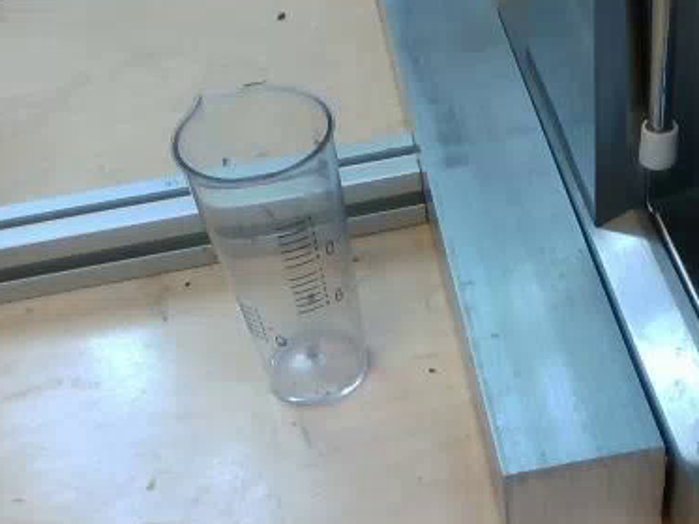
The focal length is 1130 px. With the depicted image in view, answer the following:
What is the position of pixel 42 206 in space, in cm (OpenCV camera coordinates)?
(-13.3, -2.3, 51.7)

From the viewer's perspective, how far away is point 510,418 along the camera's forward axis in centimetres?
35.3

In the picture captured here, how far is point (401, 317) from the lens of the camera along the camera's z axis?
0.470 metres

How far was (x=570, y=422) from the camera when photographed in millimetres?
347

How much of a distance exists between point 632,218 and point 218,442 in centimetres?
17.7

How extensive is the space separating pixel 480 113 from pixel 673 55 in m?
0.126

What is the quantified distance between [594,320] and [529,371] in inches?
1.25

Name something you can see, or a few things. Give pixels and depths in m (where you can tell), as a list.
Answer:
- clear measuring glass [282,247]
- rail [72,229]: 0.503 m

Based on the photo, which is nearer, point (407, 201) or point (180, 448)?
point (180, 448)

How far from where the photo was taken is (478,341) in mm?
380

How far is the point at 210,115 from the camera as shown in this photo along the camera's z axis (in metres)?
0.399

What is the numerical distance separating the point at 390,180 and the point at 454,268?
9.5 centimetres

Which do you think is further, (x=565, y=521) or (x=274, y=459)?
(x=274, y=459)

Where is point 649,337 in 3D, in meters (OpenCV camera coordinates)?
(0.099, 0.025, 0.367)

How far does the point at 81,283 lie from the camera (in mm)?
514

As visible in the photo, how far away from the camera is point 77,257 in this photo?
20.04 inches

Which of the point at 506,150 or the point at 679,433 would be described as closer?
the point at 679,433

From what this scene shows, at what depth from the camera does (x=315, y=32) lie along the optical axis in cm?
65.1
